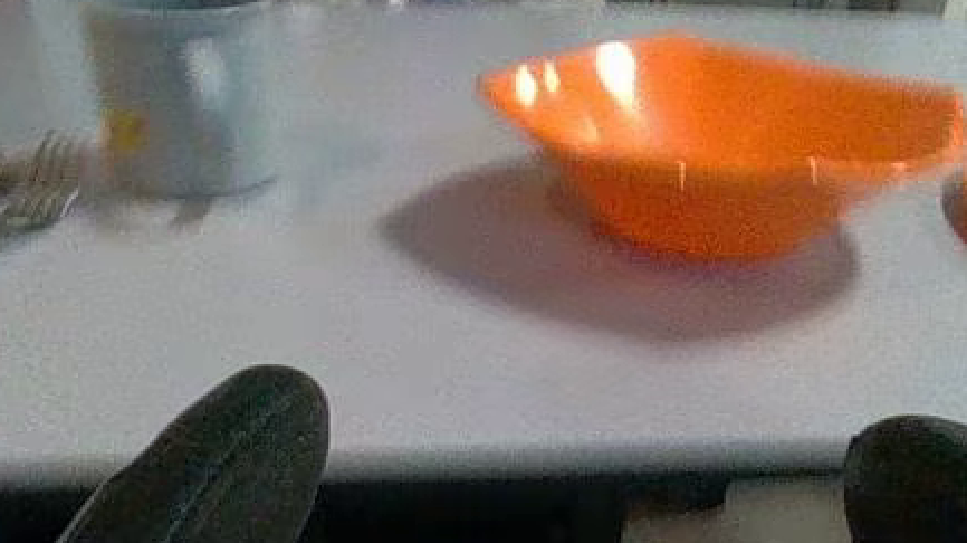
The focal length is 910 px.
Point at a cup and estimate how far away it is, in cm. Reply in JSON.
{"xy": [182, 43], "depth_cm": 34.4}
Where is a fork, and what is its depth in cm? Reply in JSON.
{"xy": [48, 188], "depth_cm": 37.4}
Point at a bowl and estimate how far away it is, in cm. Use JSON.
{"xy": [682, 132], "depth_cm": 40.9}
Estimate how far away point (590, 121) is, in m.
0.396
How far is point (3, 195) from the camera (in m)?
0.366
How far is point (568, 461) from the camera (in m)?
0.241
